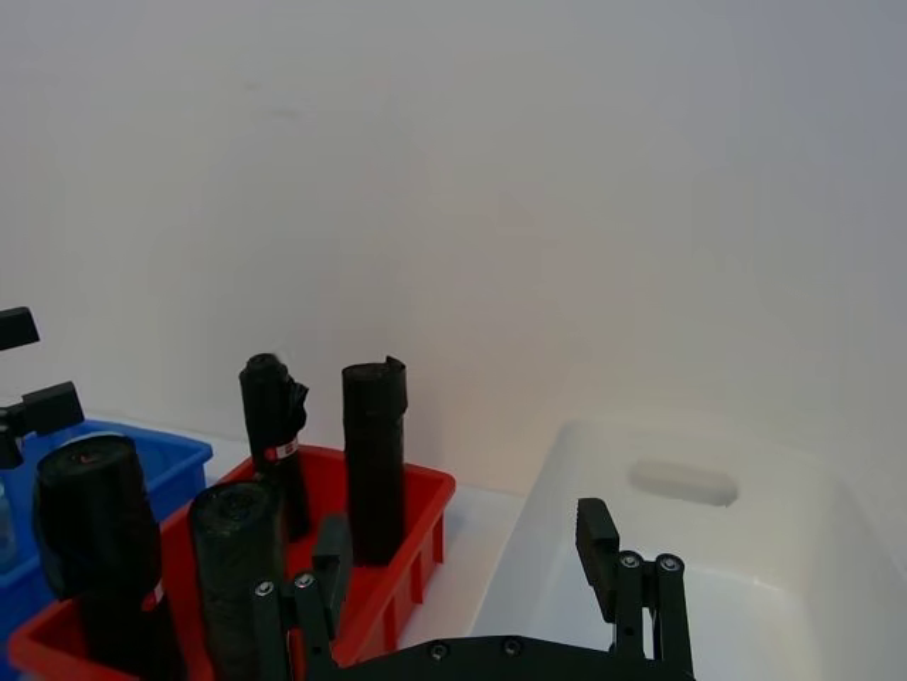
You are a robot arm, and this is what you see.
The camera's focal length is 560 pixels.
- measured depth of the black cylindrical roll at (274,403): 425 millimetres
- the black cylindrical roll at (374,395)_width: 42 millimetres
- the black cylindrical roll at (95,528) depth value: 280 millimetres
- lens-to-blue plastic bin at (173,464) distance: 492 millimetres
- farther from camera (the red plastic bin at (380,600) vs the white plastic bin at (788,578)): the white plastic bin
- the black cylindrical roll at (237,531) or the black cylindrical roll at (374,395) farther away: the black cylindrical roll at (374,395)
